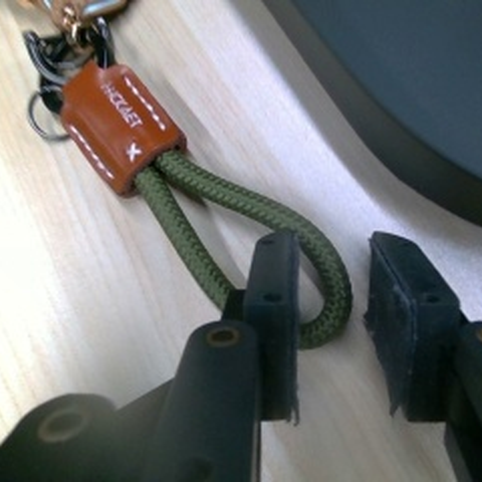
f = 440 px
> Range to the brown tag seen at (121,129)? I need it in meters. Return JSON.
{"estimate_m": 0.119}
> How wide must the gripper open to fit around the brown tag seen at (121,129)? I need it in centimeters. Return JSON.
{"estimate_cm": 2.6}
